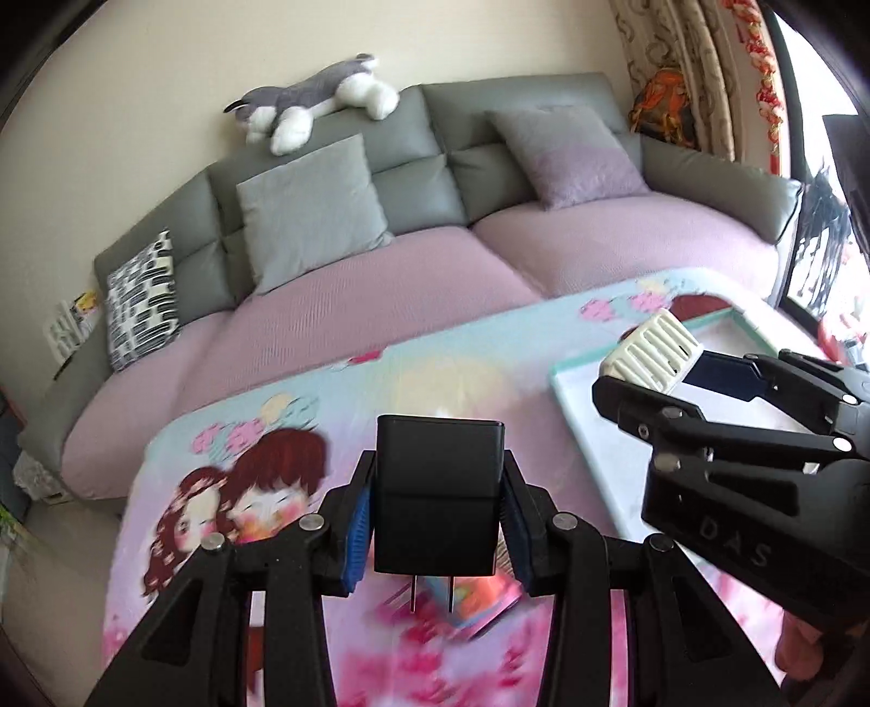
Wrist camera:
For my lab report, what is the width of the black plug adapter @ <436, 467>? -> 4 cm
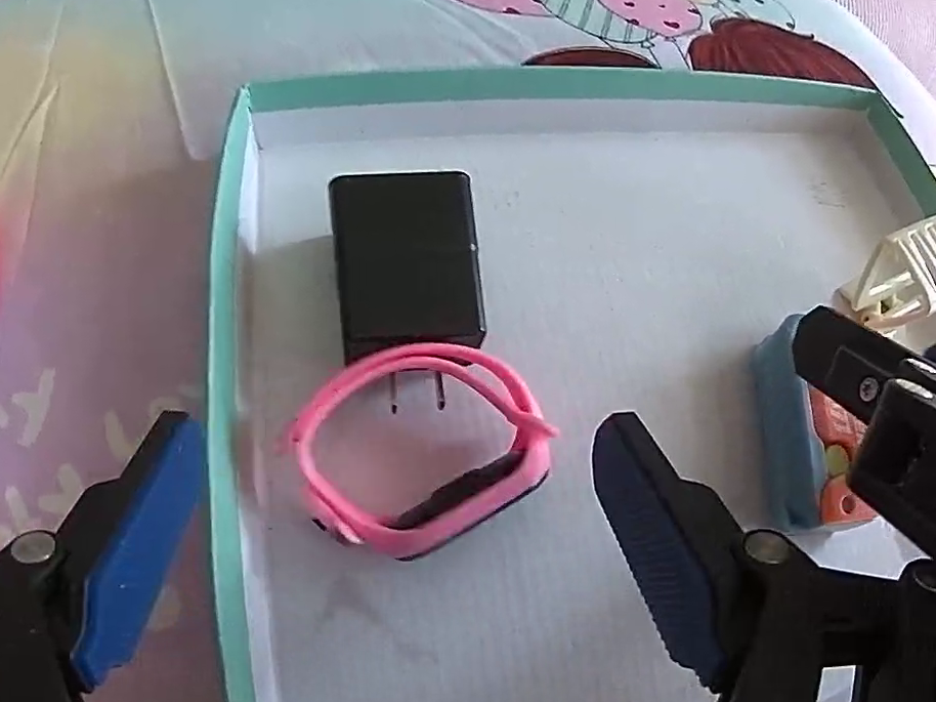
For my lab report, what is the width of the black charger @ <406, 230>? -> 4 cm
